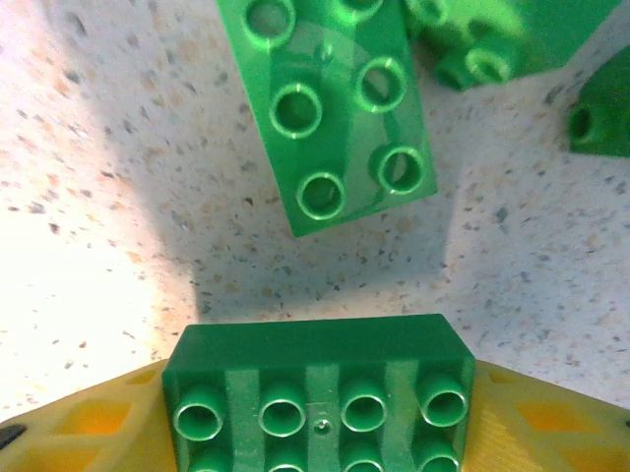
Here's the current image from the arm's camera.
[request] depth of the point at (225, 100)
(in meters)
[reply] approx. 0.088 m
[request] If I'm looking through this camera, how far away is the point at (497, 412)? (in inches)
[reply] approx. 2.8 in
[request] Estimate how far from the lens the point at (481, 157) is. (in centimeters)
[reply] approx. 9.9 cm
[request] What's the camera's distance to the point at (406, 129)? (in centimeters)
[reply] approx. 7.5 cm
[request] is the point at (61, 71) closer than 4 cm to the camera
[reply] no
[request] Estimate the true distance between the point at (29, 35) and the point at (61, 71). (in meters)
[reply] approx. 0.009 m
